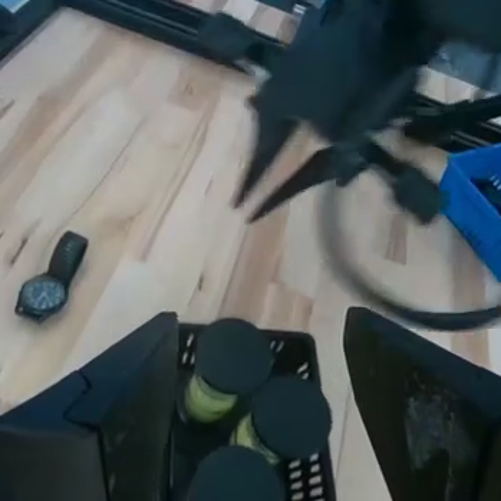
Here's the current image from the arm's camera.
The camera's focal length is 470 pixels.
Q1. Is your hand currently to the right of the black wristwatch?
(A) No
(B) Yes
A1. B

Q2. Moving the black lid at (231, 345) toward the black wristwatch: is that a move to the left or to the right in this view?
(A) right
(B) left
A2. B

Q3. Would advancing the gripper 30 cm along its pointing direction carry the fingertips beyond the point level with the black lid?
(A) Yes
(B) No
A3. A

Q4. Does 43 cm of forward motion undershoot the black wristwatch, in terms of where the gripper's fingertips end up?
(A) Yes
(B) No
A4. B

